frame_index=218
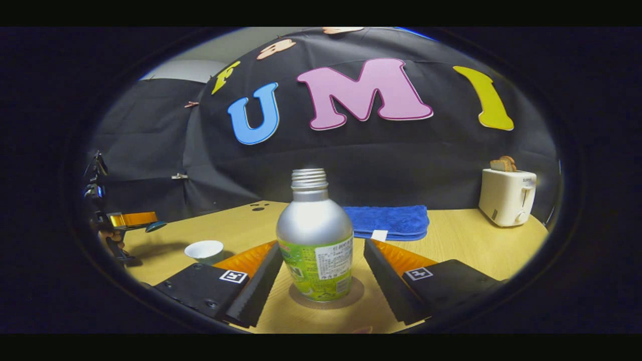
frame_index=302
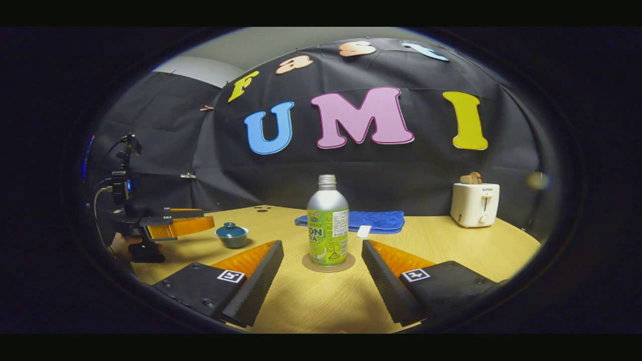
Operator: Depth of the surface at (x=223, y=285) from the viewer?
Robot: Its depth is about 65 millimeters.
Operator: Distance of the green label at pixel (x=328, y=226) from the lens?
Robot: Depth: 242 millimeters.
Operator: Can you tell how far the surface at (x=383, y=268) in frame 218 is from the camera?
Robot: Roughly 96 millimeters.
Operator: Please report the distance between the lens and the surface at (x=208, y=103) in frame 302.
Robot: 712 millimeters, roughly.
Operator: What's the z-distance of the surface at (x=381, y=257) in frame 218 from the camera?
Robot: Approximately 108 millimeters.
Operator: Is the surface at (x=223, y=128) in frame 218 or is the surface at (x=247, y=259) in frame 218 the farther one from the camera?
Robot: That would be the surface at (x=223, y=128) in frame 218.
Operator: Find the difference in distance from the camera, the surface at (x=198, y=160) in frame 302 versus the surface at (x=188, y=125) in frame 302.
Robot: The gap is 138 millimeters.
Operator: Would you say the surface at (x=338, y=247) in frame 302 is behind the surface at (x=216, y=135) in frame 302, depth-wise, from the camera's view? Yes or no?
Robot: No
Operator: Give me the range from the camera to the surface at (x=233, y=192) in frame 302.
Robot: Somewhere near 826 millimeters.
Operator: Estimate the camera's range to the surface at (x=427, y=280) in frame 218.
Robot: Around 63 millimeters.
